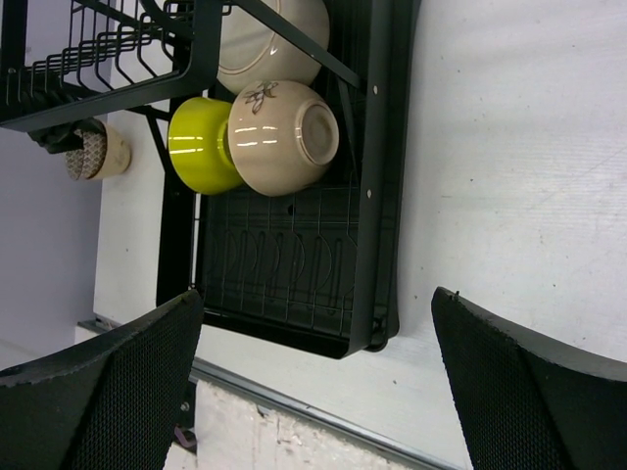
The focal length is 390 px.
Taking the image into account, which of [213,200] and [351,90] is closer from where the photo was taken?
[351,90]

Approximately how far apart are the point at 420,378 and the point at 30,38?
2.848ft

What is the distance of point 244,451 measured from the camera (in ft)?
1.778

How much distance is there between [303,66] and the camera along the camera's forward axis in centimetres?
39.3

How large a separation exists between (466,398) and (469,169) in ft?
1.018

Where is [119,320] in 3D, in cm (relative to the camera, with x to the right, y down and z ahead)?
(-39.4, 15.5, 74.4)

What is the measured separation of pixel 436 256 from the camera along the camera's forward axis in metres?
0.400

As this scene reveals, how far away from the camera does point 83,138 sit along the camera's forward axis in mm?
652

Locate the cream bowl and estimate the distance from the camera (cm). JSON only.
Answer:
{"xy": [284, 137], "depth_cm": 33.5}

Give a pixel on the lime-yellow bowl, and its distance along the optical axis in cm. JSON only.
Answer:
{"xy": [201, 147], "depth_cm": 40.0}

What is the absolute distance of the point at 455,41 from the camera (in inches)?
15.36

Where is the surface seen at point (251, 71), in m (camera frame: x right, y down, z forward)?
(-0.072, -0.173, 0.392)

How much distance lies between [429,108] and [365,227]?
0.158 metres

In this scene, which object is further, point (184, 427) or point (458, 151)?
point (184, 427)

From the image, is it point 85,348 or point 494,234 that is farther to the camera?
point 494,234

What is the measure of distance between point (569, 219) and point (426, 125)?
0.165 m

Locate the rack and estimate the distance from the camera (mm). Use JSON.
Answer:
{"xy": [382, 196], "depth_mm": 378}

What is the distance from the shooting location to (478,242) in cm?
37.8

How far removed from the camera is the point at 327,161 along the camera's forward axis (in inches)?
14.47

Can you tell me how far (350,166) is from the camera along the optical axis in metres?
0.428
